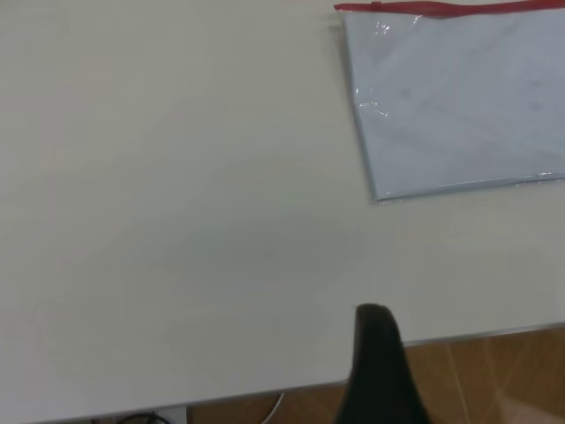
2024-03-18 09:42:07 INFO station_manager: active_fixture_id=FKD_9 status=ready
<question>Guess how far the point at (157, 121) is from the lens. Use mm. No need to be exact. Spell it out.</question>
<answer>Five hundred fifty-four millimetres.</answer>
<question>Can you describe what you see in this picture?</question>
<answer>A pale pouch with a red strip along its top edge lies on a white tabletop, with a dark, blurry gripper part at the bottom and a brown floor beyond the table's edge.</answer>
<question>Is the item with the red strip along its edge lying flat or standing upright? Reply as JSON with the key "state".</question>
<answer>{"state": "lying flat"}</answer>
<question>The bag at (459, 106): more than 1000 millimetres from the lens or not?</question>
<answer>No.</answer>
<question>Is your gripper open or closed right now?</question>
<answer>Can't tell from this view</answer>
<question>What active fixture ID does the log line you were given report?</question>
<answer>FKD_9</answer>
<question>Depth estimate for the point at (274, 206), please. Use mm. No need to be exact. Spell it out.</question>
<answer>Five hundred thirteen millimetres.</answer>
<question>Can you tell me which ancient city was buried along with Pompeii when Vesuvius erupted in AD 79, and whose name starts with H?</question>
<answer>Herculaneum</answer>
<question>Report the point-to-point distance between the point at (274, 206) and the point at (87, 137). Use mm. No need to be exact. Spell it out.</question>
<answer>Two hundred two millimetres.</answer>
